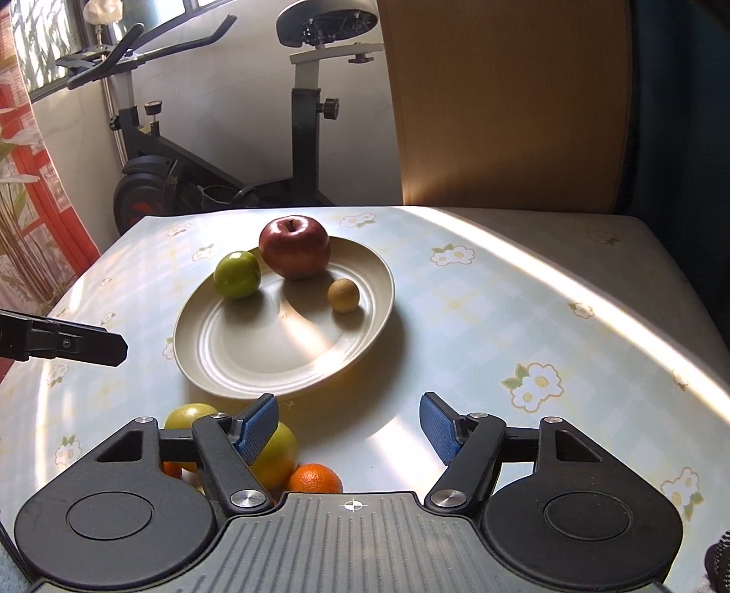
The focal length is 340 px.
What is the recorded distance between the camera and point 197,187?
2.975 ft

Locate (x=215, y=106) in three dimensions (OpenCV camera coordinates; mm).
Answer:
(-472, -747, 955)

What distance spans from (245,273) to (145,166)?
856 mm

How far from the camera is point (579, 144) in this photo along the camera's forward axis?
317 millimetres

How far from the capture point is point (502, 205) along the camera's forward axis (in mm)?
413

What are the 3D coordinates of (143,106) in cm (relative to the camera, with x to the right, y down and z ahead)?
(-64.5, -67.0, 76.4)

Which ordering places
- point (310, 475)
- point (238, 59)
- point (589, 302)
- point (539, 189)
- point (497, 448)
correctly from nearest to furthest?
point (497, 448) → point (310, 475) → point (589, 302) → point (539, 189) → point (238, 59)

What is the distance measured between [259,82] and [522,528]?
3.919 feet

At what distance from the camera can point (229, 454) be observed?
0.243 feet

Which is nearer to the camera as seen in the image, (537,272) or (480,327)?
(480,327)

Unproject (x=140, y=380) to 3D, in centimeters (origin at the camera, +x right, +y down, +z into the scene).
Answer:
(-20.1, 5.7, 28.1)

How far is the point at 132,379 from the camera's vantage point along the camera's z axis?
0.928 ft

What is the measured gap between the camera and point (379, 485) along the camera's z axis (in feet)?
0.620

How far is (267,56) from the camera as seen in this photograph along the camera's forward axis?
0.803 m

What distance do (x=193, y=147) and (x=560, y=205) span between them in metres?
1.229

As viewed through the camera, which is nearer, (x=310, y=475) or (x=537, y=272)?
(x=310, y=475)

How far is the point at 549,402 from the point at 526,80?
352 millimetres

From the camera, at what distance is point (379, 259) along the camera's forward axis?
295mm

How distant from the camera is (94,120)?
891mm

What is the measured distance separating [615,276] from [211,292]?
0.413 metres

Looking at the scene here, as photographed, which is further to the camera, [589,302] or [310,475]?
[589,302]

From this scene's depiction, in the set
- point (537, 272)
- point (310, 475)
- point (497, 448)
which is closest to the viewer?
point (497, 448)

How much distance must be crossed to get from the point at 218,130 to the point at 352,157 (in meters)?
0.501
